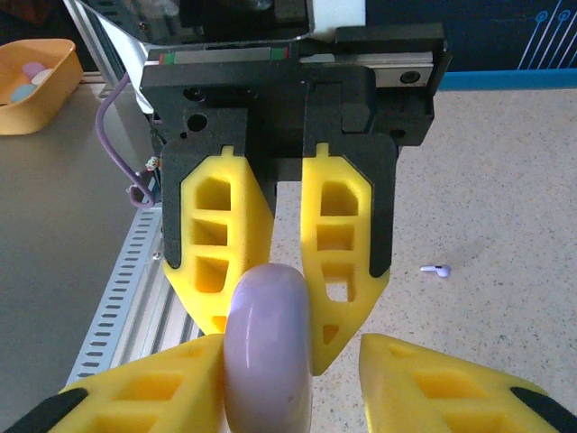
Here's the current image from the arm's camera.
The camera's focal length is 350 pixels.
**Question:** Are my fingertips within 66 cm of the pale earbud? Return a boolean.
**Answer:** True

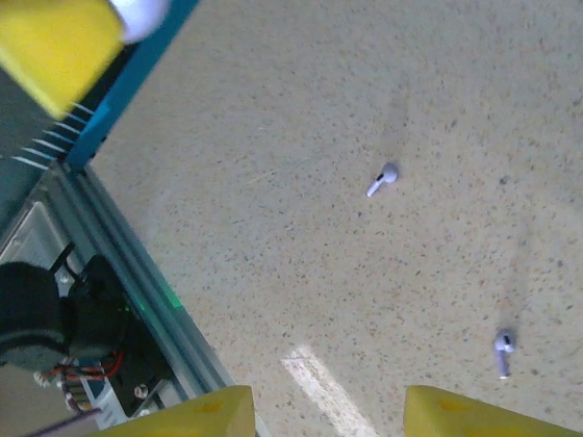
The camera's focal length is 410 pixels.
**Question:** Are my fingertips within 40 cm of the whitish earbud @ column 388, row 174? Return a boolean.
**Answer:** True

